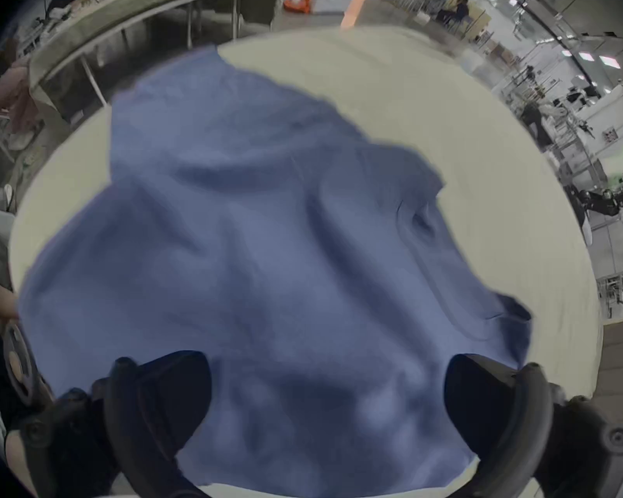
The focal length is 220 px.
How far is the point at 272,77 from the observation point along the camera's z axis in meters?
0.20

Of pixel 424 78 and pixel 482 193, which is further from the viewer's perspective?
pixel 424 78

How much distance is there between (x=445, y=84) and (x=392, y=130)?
1.029 ft

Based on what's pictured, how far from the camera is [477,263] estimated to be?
7.11 inches

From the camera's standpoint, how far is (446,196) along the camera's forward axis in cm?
19.6

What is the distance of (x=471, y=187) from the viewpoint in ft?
0.71

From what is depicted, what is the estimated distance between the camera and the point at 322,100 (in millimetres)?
197

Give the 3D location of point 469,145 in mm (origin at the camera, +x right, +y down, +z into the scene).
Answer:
(234, -159, 251)

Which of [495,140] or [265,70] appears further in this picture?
[495,140]

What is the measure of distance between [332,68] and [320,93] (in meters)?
0.08

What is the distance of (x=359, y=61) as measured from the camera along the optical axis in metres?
0.26

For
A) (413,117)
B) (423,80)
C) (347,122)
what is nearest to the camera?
(347,122)

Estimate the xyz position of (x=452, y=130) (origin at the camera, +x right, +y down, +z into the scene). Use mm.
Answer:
(204, -178, 250)

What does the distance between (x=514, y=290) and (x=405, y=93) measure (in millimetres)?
308

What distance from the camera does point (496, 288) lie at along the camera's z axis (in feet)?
0.59

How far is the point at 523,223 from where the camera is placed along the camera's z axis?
236 mm

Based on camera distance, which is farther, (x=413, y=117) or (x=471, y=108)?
(x=471, y=108)

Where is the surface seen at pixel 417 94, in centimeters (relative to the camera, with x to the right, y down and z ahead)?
(15.9, -24.3, 26.1)

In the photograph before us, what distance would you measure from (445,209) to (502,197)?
0.16 metres

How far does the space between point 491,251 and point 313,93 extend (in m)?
0.27

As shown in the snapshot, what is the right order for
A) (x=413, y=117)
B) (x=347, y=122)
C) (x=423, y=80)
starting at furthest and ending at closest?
(x=423, y=80)
(x=413, y=117)
(x=347, y=122)

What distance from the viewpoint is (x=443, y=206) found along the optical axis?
19.0cm

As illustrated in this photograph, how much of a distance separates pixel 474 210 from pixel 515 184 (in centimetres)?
19.6
